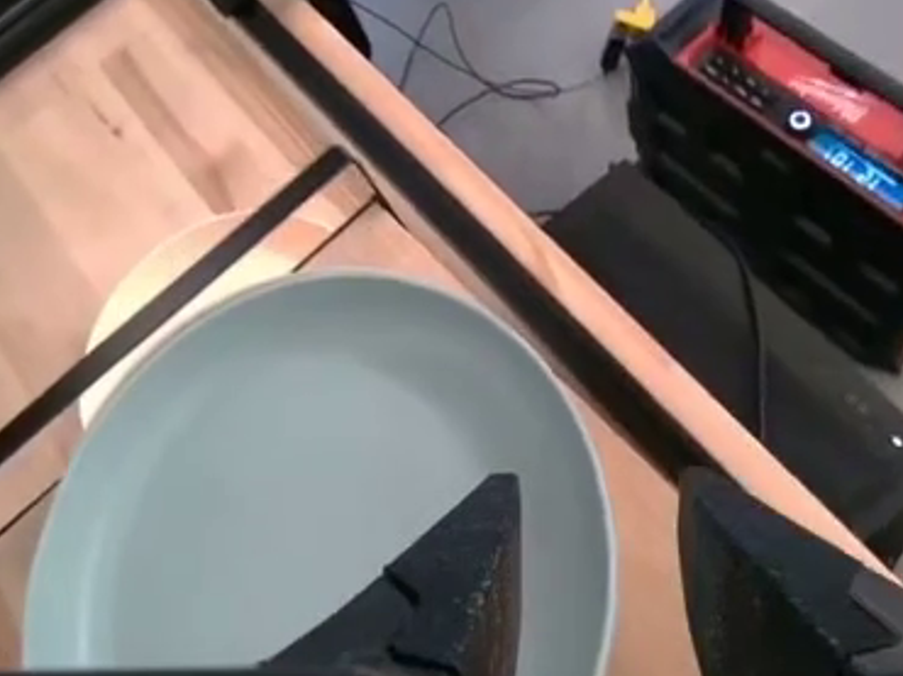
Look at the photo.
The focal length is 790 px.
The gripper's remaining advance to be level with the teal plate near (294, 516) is 12.6 centimeters.
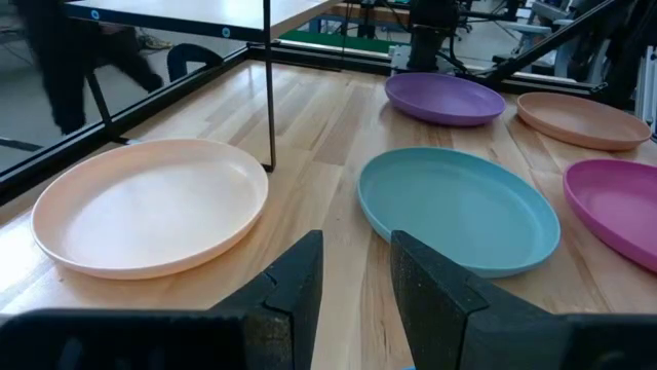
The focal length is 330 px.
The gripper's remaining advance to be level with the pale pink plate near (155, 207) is 18.2 centimeters.
